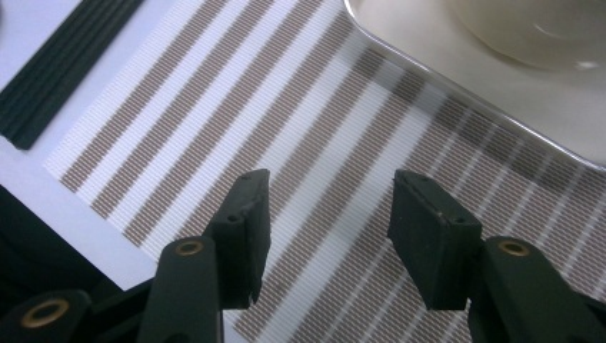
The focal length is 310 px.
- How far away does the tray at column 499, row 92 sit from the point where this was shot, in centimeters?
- Maybe 14.2 centimeters.
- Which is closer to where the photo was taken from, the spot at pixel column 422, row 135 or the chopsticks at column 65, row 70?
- the spot at pixel column 422, row 135
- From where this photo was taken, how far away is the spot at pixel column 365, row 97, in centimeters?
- Roughly 14.8 centimeters.
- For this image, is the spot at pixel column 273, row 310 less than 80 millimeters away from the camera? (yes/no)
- no
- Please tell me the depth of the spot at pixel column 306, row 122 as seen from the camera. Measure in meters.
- I'd estimate 0.148 meters.
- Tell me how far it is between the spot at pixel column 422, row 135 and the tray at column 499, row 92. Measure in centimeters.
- Just about 4.1 centimeters.
